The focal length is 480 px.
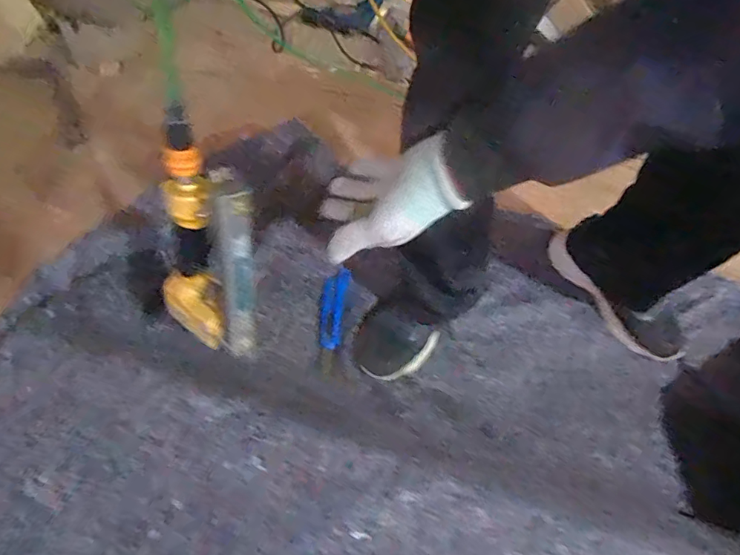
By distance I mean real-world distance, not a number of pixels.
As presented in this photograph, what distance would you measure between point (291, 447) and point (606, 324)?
59.4cm

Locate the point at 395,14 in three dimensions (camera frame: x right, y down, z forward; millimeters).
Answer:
(71, -715, 1307)

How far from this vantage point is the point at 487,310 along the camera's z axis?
2.749 ft

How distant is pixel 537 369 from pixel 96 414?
2.043 feet

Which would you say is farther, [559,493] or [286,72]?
[286,72]

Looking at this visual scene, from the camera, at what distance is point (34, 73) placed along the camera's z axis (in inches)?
50.30

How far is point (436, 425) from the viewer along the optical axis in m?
0.670

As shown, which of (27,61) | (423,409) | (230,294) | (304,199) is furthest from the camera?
(27,61)

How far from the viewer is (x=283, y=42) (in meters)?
1.237

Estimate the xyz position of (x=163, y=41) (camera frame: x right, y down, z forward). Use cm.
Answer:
(-52.0, -59.4, 121.3)

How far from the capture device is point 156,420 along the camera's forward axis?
1.655 feet

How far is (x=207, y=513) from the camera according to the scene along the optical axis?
0.459m

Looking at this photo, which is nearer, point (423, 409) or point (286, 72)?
point (423, 409)

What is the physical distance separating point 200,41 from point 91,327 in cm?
94.0

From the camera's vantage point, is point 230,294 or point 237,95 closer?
point 230,294

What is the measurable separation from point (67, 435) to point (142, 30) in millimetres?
1077

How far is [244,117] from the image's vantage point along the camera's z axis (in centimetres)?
128.9

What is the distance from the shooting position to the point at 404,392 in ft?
2.388

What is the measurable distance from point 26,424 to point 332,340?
410mm

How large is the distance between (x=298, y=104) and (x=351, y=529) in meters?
1.133

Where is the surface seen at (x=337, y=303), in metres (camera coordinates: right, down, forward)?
(-0.055, 0.043, 0.807)

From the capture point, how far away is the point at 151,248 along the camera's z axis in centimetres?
82.1

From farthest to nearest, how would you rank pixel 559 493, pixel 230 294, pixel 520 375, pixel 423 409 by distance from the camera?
pixel 520 375 → pixel 423 409 → pixel 559 493 → pixel 230 294
